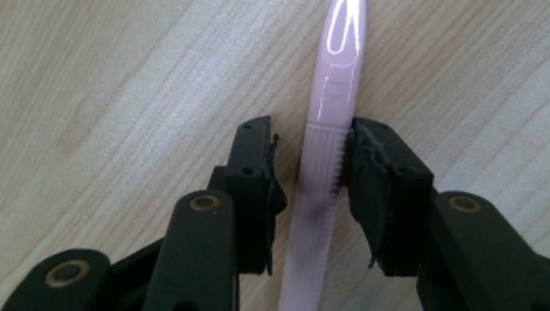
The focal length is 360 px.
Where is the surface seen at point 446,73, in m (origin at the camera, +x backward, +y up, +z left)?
(-0.100, 0.023, -0.048)

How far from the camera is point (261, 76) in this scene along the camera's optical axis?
4.09 inches

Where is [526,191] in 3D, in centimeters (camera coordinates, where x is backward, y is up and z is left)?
(-10.6, -1.1, -7.5)

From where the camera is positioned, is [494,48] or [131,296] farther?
[494,48]

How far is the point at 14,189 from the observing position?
119mm

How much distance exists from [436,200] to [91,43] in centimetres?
10.2

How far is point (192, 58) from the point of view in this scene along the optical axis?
0.104m

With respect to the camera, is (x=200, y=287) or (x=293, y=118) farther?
(x=293, y=118)

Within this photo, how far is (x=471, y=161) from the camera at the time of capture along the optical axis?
10.5 centimetres

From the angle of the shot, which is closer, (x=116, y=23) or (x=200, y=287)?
(x=200, y=287)

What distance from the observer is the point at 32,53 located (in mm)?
108

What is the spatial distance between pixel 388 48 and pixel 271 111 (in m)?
0.038

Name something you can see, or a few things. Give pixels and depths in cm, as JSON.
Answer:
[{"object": "pink toothbrush", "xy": [322, 192], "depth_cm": 10.4}]

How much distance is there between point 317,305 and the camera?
0.117m

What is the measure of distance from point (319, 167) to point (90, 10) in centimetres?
8.1

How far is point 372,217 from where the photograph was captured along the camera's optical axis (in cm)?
7.9

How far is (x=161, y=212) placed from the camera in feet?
0.383

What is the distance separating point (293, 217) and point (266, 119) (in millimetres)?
30
